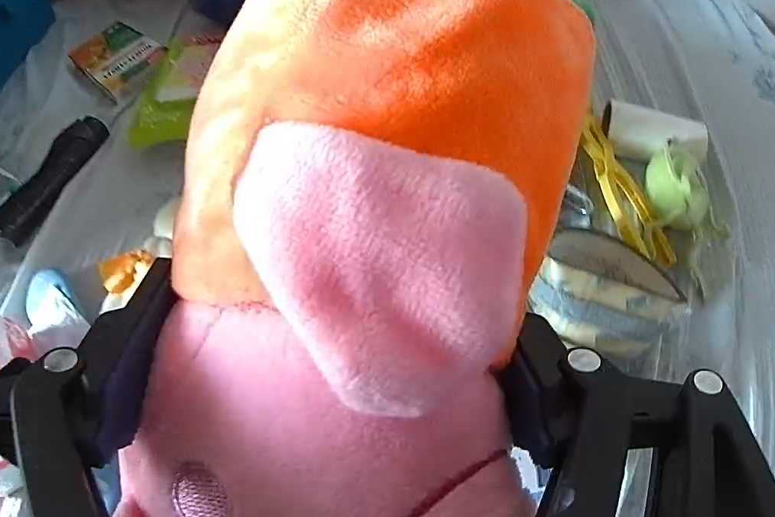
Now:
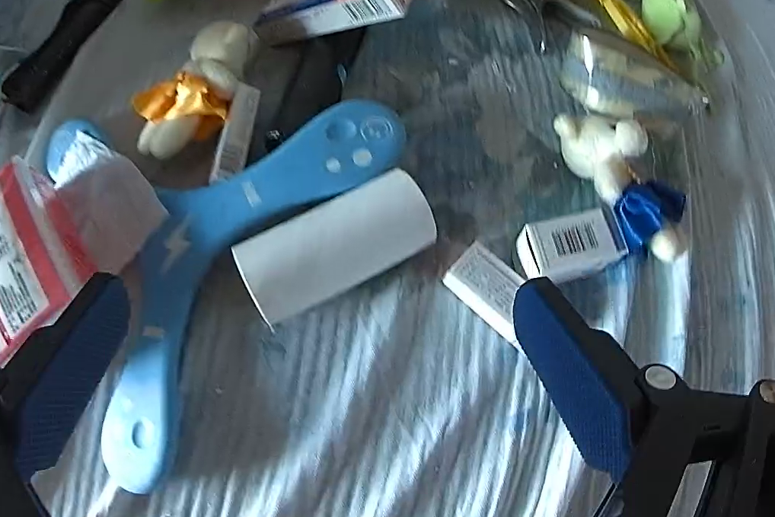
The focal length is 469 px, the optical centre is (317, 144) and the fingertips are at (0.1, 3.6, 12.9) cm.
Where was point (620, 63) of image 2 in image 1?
[589, 284]
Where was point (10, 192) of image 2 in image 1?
out of view
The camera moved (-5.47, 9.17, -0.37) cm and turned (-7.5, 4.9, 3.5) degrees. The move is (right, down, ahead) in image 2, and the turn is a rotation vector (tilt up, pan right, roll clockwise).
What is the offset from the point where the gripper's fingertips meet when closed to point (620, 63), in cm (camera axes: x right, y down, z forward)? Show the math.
In image 1: (589, 284)
Lens distortion: too large to triangulate
Depth by eye ≈ 24.8 cm
Right of the camera ≈ 19.2 cm
Down from the camera ≈ -5.1 cm
Offset = (right, down, depth) - fingertips = (19.2, -5.1, 24.8) - (0.1, 3.6, 12.9) = (19.1, -8.7, 11.9) cm
Between the fingers? no
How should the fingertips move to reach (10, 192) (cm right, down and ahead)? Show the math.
In image 1: out of view, so can't triangulate
Depth by eye ≈ 23.7 cm
Right of the camera ≈ -18.5 cm
Down from the camera ≈ 2.8 cm
Offset = (right, down, depth) - fingertips = (-18.5, 2.8, 23.7) - (0.1, 3.6, 12.9) = (-18.6, -0.8, 10.8) cm
Between the fingers? no
